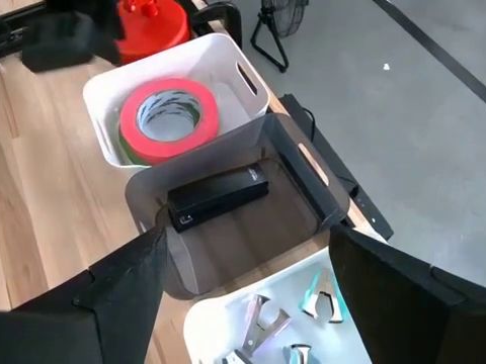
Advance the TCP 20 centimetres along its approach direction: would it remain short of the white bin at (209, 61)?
yes
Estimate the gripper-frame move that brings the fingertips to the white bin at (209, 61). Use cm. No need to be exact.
3 centimetres to the left, 5 centimetres up and 38 centimetres forward
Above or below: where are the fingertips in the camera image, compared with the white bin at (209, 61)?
below
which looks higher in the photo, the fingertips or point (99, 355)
the fingertips
